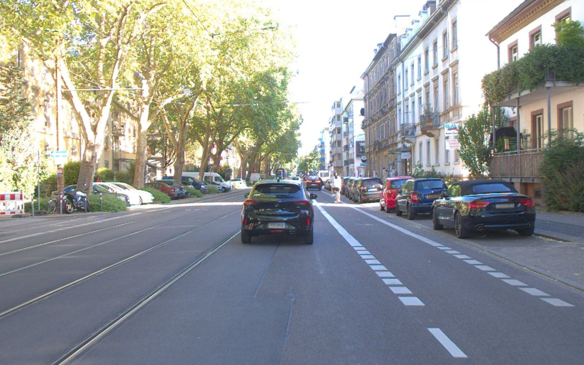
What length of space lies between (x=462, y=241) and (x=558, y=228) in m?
2.88

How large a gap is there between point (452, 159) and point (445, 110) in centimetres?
406

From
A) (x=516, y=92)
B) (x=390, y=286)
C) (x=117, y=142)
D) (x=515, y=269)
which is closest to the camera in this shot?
(x=390, y=286)

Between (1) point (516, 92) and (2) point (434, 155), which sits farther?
(2) point (434, 155)

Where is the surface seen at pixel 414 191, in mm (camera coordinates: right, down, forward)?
(4489, 305, 22014)

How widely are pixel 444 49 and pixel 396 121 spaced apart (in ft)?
62.7

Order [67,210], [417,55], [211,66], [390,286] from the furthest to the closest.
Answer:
[417,55] → [211,66] → [67,210] → [390,286]

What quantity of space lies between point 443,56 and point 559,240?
99.1 feet

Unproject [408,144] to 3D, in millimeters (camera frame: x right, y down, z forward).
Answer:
(10773, -3328, 55306)

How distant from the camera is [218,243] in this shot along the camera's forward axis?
14271 millimetres

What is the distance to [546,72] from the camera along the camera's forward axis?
21.1 m

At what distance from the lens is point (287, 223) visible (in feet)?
43.0

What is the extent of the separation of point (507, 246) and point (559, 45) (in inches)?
449

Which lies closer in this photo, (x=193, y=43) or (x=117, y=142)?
(x=193, y=43)

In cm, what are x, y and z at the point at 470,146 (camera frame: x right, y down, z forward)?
(813, -154, 2723)

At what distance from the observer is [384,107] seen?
226 feet

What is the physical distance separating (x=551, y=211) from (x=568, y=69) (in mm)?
4852

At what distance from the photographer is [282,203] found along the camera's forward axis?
13257mm

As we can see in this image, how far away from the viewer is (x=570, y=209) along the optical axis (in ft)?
64.7

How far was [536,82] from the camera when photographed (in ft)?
70.4

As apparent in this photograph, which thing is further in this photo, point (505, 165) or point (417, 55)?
point (417, 55)

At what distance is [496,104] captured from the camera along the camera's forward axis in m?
26.0

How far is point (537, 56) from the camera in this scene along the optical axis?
21.3 m
